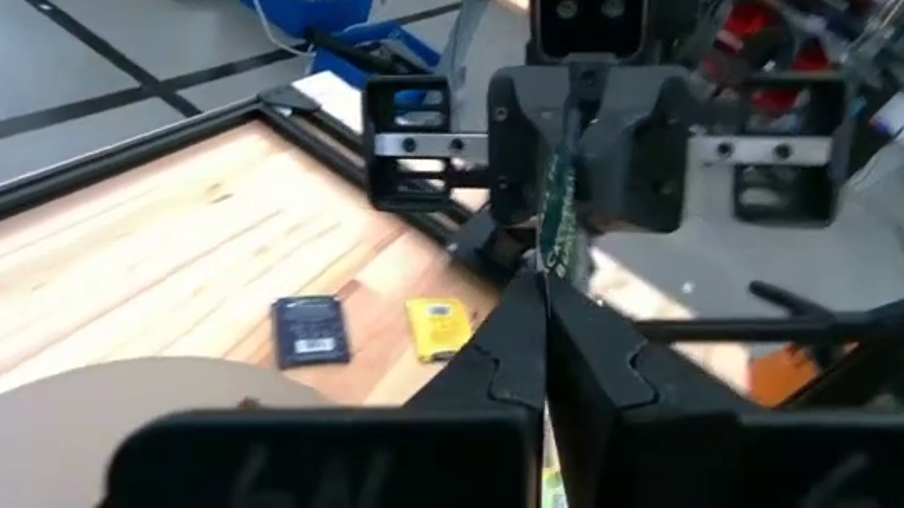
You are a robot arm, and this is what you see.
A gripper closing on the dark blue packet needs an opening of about 63 millimetres.
